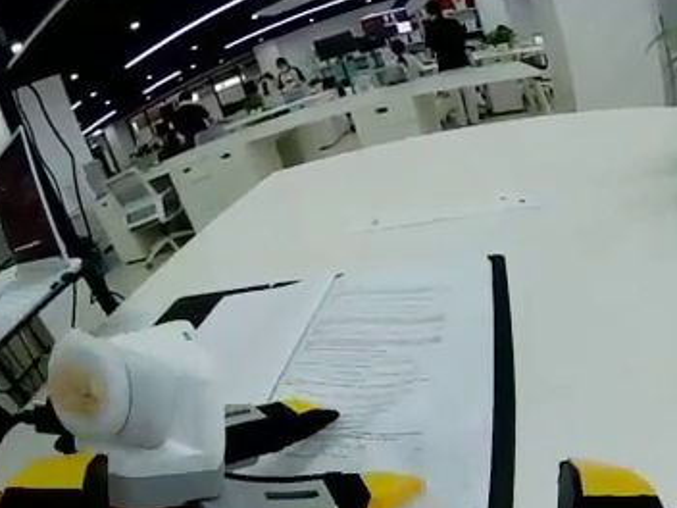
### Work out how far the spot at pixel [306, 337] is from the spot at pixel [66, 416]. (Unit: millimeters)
290 mm

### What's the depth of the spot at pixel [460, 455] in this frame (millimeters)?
223 mm

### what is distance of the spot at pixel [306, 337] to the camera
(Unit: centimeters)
39.7 cm

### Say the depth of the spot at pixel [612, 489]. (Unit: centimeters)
7.4 cm

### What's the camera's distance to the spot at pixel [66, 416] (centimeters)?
11.7 cm

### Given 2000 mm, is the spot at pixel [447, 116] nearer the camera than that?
no

